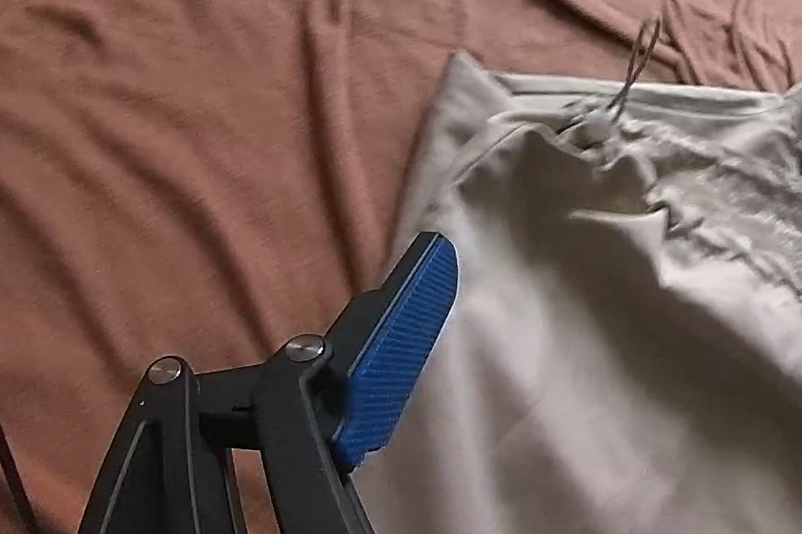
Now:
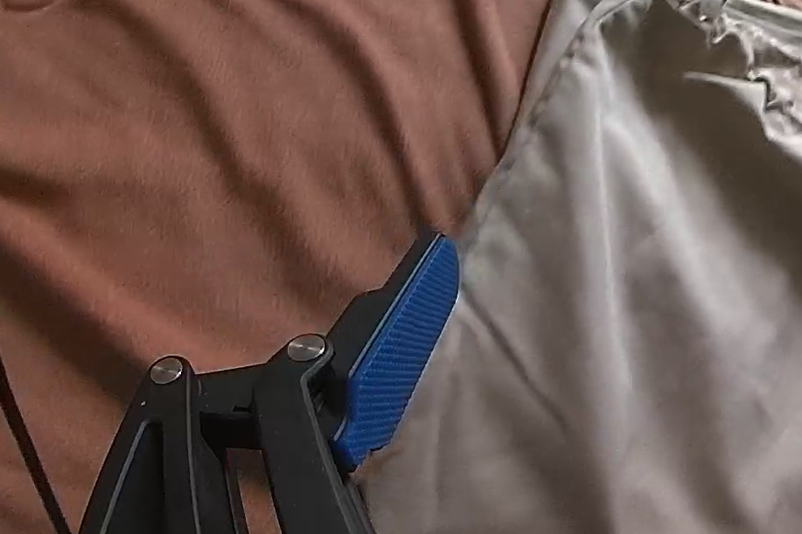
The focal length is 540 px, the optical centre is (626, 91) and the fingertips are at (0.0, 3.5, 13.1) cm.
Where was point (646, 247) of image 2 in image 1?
[518, 434]
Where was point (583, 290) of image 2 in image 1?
[445, 495]
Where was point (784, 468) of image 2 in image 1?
out of view
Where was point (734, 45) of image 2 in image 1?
[629, 168]
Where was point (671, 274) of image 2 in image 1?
[547, 457]
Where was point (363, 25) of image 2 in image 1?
[216, 193]
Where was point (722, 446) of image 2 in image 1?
out of view
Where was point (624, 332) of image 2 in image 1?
[497, 521]
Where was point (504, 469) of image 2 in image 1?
out of view
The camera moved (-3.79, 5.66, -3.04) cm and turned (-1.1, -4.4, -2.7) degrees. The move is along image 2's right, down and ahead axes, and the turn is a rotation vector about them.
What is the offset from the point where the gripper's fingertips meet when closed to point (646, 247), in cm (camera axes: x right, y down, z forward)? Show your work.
Same point in image 1: (518, 434)
Lens distortion: too large to triangulate
Depth by eye ~ 20.5 cm
Right of the camera ~ 0.8 cm
Down from the camera ~ 6.1 cm
From the fingertips = (right, down, depth) - fingertips = (0.8, 6.1, 20.5) - (0.0, 3.5, 13.1) = (0.8, 2.6, 7.4) cm
Is that point where the fingertips would close? no
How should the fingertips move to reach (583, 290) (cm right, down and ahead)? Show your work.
Same point in image 1: (445, 495)
Lens distortion: too large to triangulate
Depth by eye ~ 17.4 cm
Right of the camera ~ -1.5 cm
Down from the camera ~ 6.7 cm
From the fingertips = (right, down, depth) - fingertips = (-1.5, 6.7, 17.4) - (0.0, 3.5, 13.1) = (-1.5, 3.2, 4.3) cm
Is that point where the fingertips would close? no
